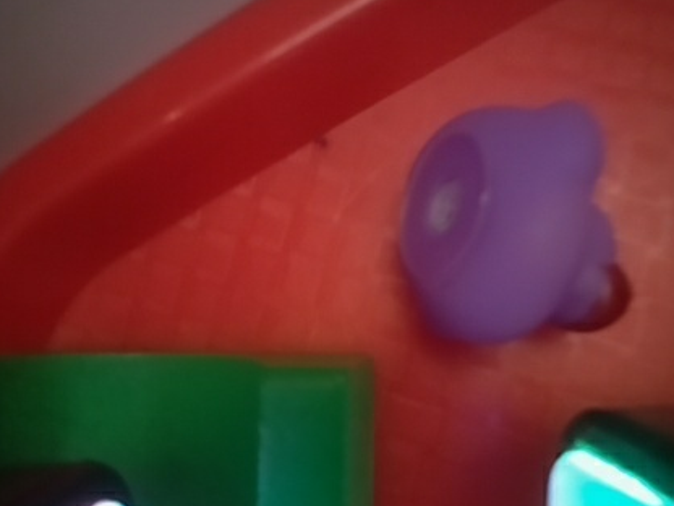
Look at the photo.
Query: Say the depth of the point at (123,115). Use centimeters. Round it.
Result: About 9 cm from the camera.
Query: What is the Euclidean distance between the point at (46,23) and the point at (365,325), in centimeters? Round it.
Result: That's roughly 7 cm.
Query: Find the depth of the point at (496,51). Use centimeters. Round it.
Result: Roughly 9 cm from the viewpoint.
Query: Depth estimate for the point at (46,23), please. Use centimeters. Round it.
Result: Roughly 8 cm from the viewpoint.
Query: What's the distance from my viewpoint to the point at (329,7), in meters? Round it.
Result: 0.08 m.
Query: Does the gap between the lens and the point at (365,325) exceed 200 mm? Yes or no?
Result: No
